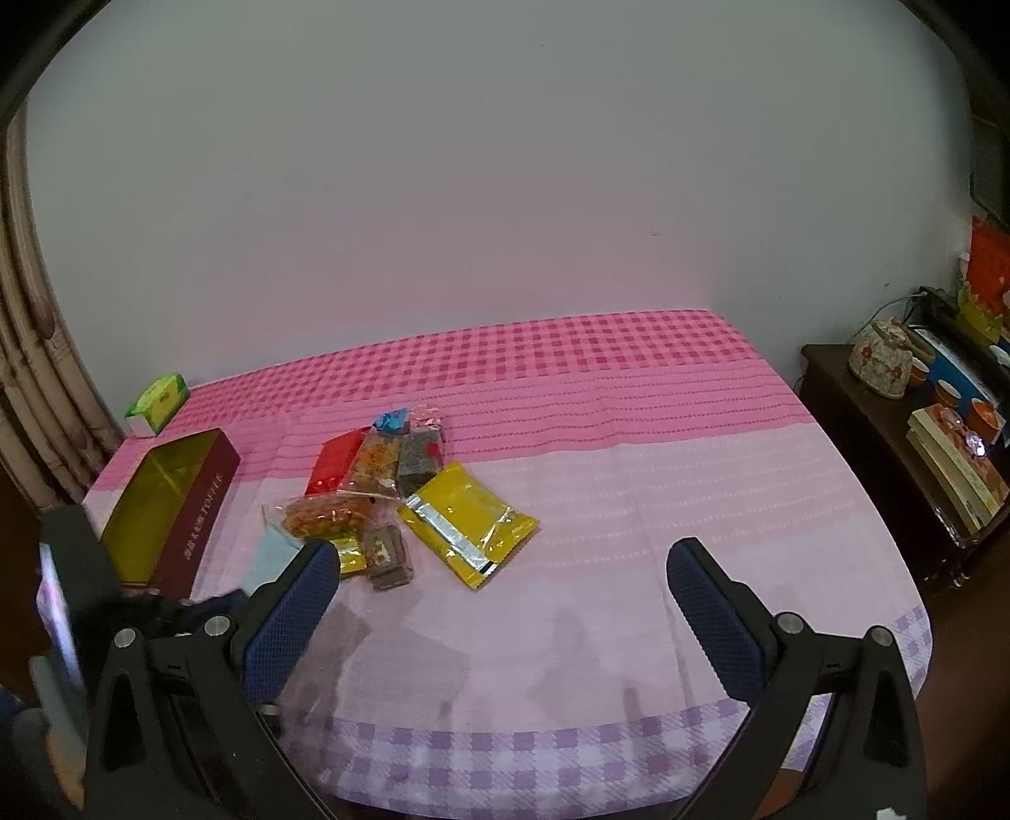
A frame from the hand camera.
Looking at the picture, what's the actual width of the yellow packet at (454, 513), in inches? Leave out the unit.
2.6
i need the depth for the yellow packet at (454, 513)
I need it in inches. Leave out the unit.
11.8
